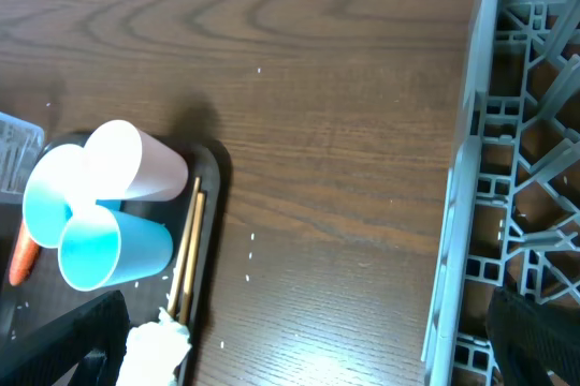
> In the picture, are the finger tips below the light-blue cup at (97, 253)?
yes
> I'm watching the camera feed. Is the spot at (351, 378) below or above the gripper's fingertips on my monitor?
below
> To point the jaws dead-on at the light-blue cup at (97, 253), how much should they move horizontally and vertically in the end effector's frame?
left by 217 millimeters / down by 132 millimeters
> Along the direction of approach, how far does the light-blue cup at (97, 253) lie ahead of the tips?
roughly 219 millimeters
